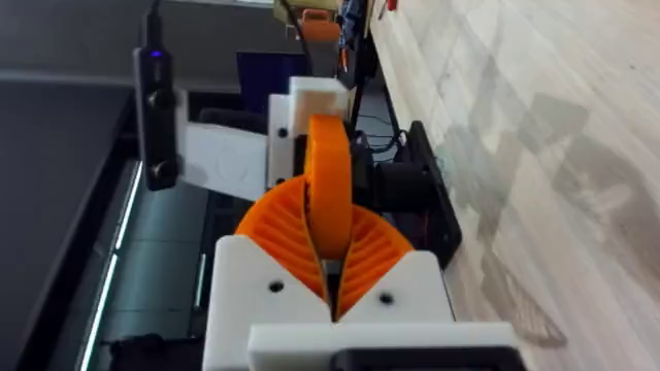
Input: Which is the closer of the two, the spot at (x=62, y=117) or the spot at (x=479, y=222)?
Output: The spot at (x=479, y=222) is closer.
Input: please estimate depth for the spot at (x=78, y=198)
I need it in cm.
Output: Depth: 230 cm.
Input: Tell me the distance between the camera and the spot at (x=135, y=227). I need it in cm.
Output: Close to 283 cm.
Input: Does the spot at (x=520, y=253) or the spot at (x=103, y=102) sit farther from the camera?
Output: The farther one is the spot at (x=103, y=102).
